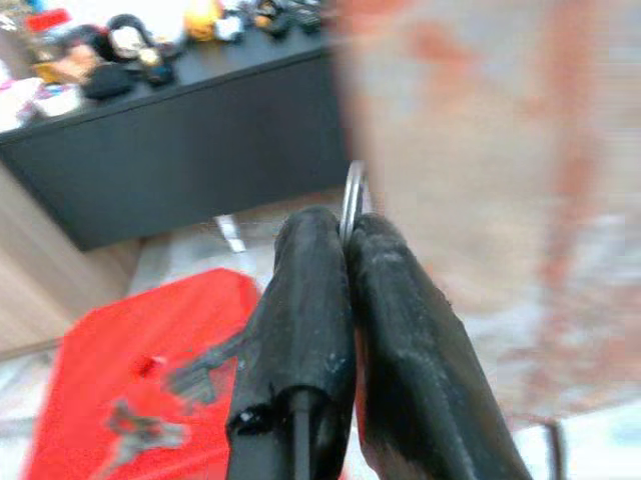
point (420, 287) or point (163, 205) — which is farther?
point (163, 205)

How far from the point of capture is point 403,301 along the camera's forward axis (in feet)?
0.20

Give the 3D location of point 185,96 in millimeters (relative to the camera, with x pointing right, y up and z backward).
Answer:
(-276, 293, -836)

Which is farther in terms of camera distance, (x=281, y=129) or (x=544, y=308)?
(x=281, y=129)

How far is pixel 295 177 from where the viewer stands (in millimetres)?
986

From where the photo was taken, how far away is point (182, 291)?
54.1 centimetres

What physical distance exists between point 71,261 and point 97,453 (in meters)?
0.77

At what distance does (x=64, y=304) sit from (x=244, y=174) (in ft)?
1.75

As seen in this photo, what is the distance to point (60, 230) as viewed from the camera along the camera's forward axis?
100.6 cm

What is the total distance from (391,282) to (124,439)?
42.6cm

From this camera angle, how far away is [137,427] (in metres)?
0.40

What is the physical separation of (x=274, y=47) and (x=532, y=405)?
806 mm

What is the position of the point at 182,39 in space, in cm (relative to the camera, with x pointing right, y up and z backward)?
(-35.3, 51.6, -104.4)

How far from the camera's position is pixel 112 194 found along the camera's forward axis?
0.96 metres

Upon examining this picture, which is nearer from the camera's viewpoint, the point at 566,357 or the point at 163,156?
the point at 566,357

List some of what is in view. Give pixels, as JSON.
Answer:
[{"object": "grey key", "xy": [200, 376]}, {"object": "metal key ring", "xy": [354, 195]}]

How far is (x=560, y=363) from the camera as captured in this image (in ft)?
1.25

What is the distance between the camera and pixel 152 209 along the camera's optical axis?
1001 millimetres
